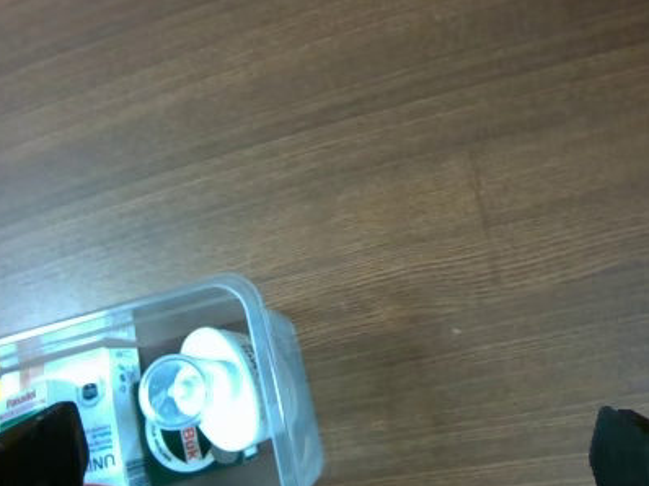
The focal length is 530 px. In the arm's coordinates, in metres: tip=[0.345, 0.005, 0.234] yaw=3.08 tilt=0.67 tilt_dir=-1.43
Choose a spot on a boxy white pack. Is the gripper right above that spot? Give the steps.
Boxy white pack: at (90, 377)
Spot straight below the gripper: (415, 380)
Error right in the image ≈ -0.197 m
Error up in the image ≈ 0.000 m
Image right, in the arm's axes = (cos(yaw), sin(yaw)) = (cos(3.08), sin(3.08)) = (-0.998, 0.062)
Image up, in the arm's axes = (-sin(yaw), cos(yaw)) = (-0.062, -0.998)
Move = error right * image right + error up * image up = -0.197 * (-0.998, 0.062) + 0.000 * (-0.062, -0.998) = (0.197, -0.012) m
Goal = tip + move = (0.345, 0.005) + (0.197, -0.012) = (0.542, -0.007) m
Distance to move = sqrt(0.197^2 + (-0.012)^2) = 0.197 m
Lined up (within 0.02 m)? 0.197 >= 0.02, so no
